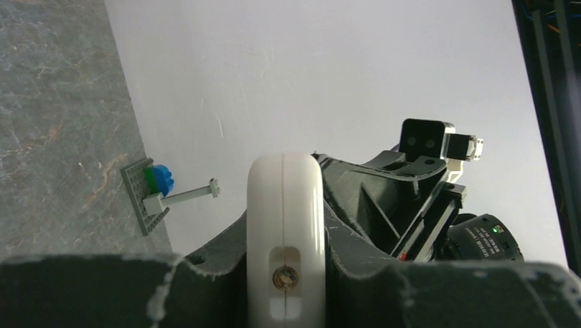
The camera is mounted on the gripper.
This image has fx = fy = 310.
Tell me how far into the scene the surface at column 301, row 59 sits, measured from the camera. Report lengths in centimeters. 72.2 cm
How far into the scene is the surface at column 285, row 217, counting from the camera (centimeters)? 7.5 cm
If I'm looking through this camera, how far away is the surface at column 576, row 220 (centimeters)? 195.8 cm
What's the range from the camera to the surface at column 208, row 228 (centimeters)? 72.3 cm
